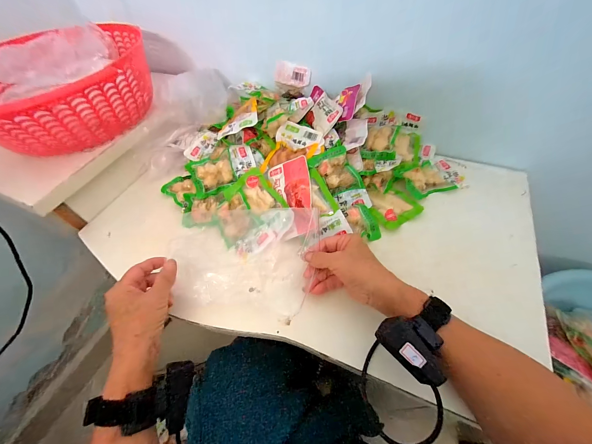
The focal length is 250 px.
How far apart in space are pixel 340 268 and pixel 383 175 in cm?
23.3

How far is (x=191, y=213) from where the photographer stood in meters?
0.46

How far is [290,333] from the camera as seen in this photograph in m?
0.35

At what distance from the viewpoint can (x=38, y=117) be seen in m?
0.38

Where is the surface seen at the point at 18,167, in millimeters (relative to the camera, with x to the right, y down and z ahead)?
(-517, -101, 476)

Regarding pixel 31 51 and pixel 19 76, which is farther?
pixel 31 51

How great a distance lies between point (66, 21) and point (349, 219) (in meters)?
0.81

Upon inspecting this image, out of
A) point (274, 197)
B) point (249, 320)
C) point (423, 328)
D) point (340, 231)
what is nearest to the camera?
point (423, 328)

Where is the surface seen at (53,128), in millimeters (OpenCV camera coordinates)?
(-379, -146, 399)

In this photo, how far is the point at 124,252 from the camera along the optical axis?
465 millimetres

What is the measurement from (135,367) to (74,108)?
1.280 ft

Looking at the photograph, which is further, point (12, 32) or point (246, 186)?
point (12, 32)

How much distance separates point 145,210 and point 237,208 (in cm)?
21.0

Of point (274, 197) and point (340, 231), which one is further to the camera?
point (274, 197)

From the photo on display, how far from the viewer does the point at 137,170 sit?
0.52 m

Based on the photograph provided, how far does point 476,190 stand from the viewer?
1.524ft

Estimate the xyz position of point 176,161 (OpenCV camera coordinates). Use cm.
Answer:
(-25.2, -12.7, 53.9)

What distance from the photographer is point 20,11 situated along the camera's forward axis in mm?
532

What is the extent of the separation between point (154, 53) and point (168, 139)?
9.73 inches

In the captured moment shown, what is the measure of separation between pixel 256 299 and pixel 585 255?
70.6 centimetres

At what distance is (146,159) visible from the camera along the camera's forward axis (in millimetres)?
520

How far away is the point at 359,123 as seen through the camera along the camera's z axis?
0.47m

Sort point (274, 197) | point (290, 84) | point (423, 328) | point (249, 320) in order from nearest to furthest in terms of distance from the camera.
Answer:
point (423, 328) < point (249, 320) < point (274, 197) < point (290, 84)
